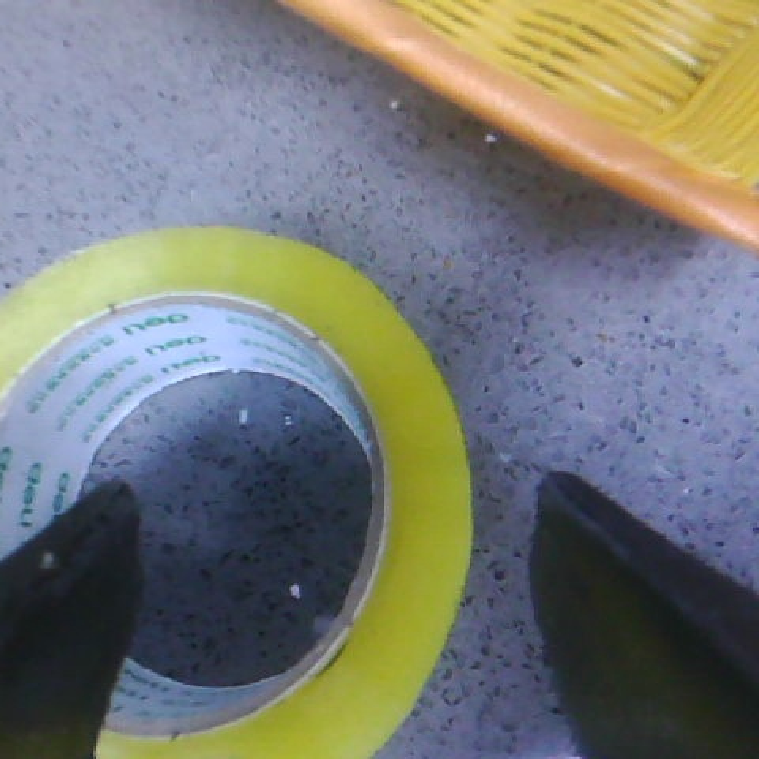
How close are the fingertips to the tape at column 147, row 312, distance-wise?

Around 6.4 centimeters.

